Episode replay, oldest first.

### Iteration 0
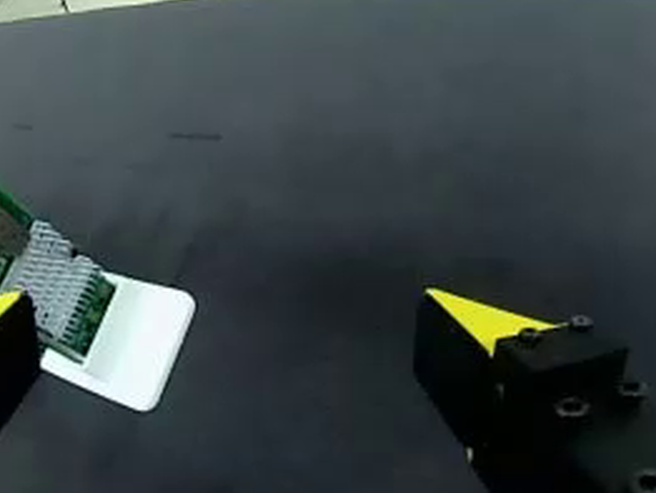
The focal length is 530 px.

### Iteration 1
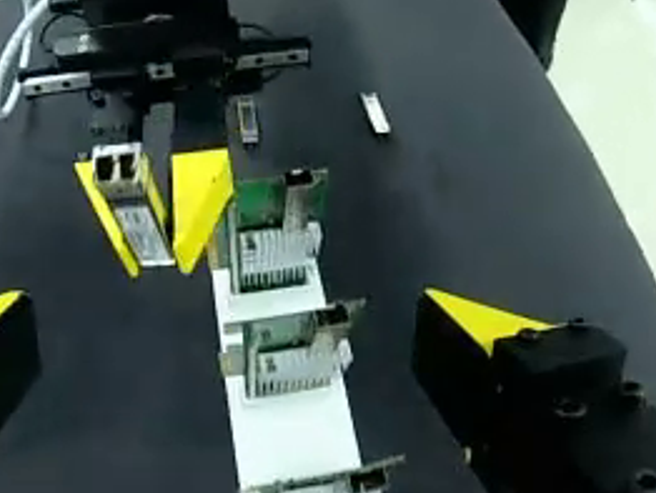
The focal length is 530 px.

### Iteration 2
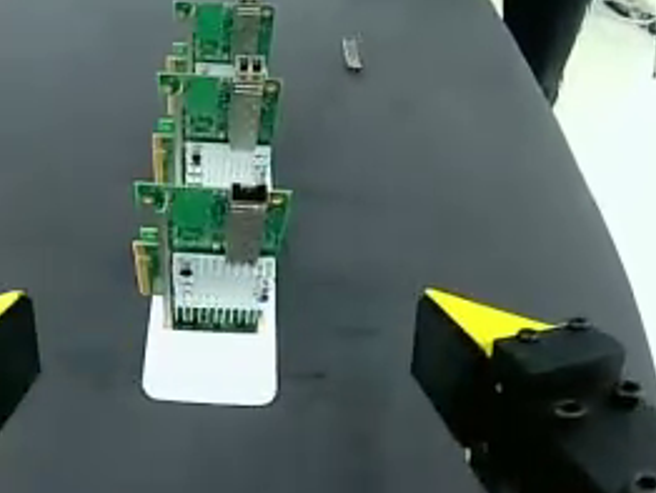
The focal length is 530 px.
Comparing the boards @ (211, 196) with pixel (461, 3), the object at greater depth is pixel (461, 3).
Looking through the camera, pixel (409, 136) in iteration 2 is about 465 mm away.
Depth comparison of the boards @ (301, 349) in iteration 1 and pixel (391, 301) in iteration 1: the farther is pixel (391, 301) in iteration 1.
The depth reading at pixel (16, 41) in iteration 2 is 457 mm.
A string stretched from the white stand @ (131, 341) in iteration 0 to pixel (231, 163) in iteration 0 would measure 141 mm.
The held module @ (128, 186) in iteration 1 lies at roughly 136 mm from the camera.
